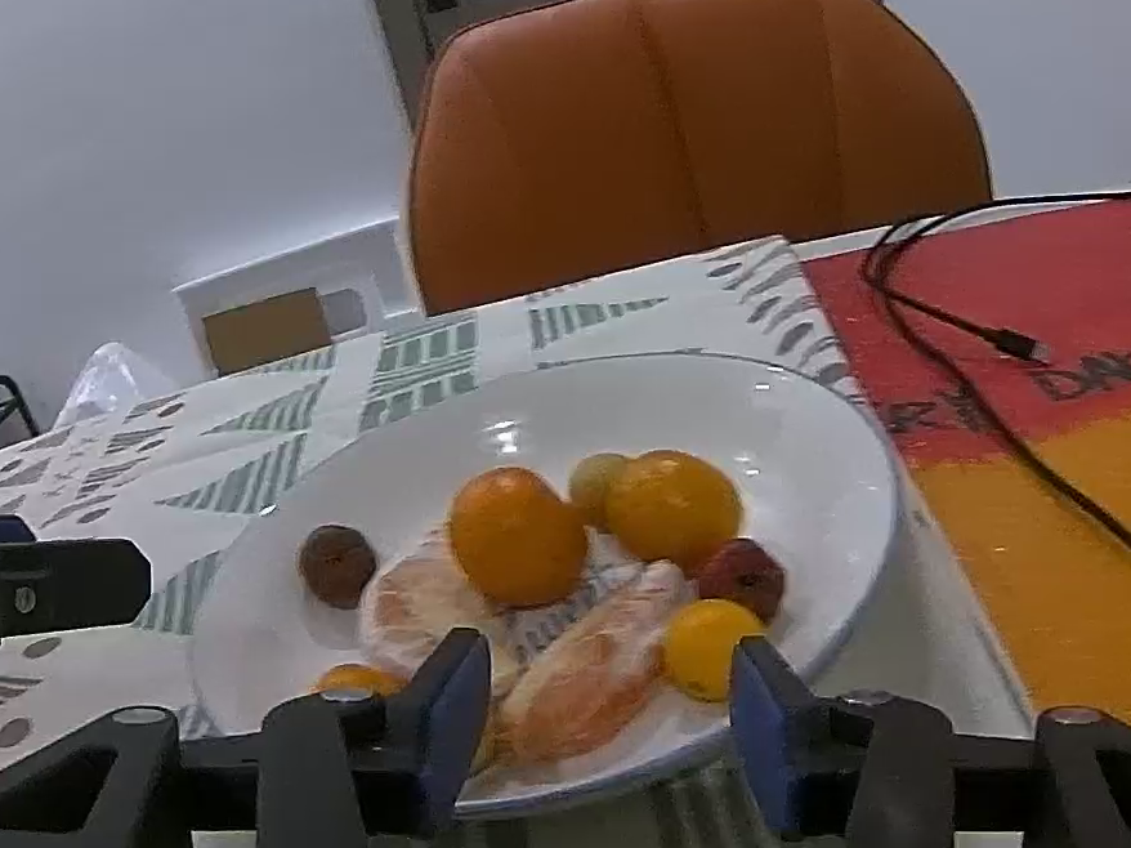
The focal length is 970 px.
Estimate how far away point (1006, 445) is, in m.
0.323
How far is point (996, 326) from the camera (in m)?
0.406
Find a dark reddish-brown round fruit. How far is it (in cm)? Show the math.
Location: (745, 575)
Opposite edges: (706, 560), (783, 590)
Size in the image = sqrt((783 - 706)**2 + (590 - 560)**2) = 83 px
True size ~ 2.2 cm
Distance from the camera = focal length * true size / size in the image = 970 * 2.2 / 83 = 25.7 cm
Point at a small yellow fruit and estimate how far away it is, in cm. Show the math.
Location: (702, 639)
Opposite edges: (681, 689), (731, 602)
Size in the image = sqrt((731 - 681)**2 + (689 - 602)**2) = 100 px
True size ~ 2.5 cm
Distance from the camera = focal length * true size / size in the image = 970 * 2.5 / 100 = 24.2 cm
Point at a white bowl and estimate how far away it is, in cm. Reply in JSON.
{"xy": [817, 471], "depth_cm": 27.9}
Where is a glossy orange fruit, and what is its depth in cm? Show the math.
Location: (515, 540)
Opposite edges: (463, 486), (570, 593)
Size in the image = sqrt((570 - 463)**2 + (593 - 486)**2) = 151 px
True size ~ 4.5 cm
Distance from the camera = focal length * true size / size in the image = 970 * 4.5 / 151 = 28.9 cm
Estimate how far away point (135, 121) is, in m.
1.626
